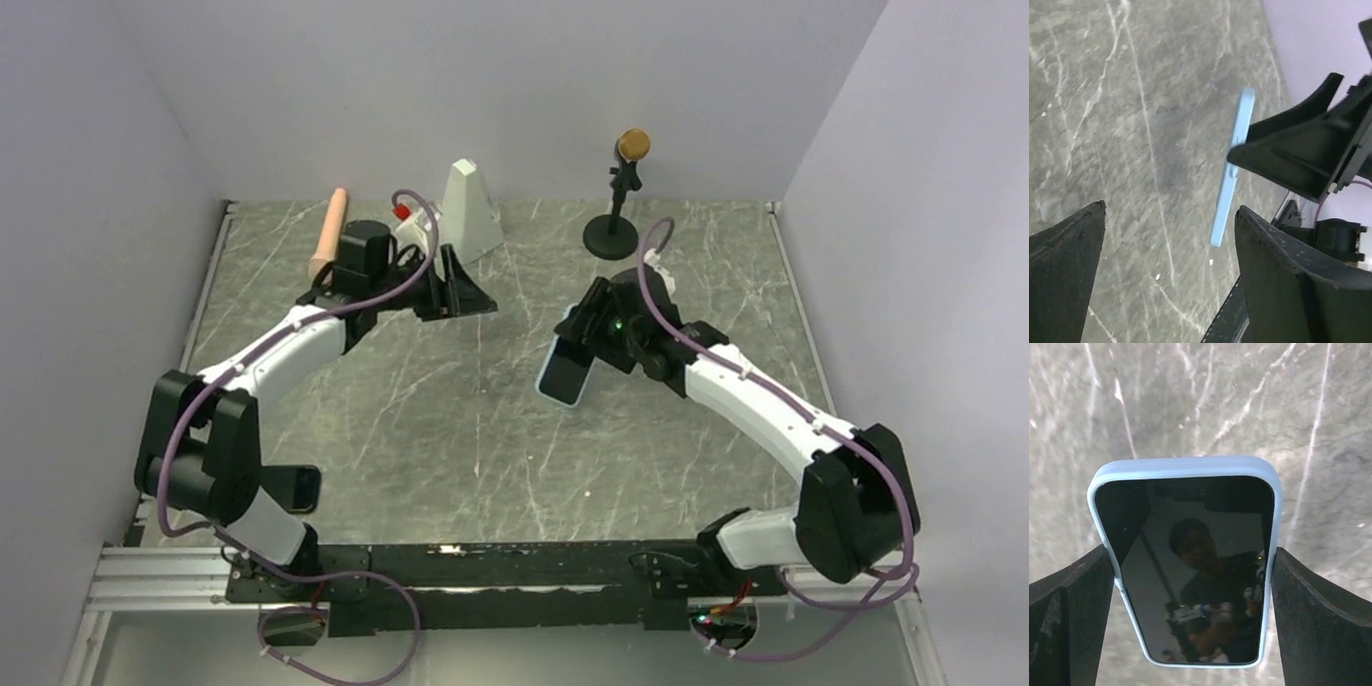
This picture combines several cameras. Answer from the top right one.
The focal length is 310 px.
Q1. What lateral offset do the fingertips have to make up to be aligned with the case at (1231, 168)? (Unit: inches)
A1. Right 1.9 inches.

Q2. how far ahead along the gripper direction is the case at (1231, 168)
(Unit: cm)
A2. ~8.9 centimetres.

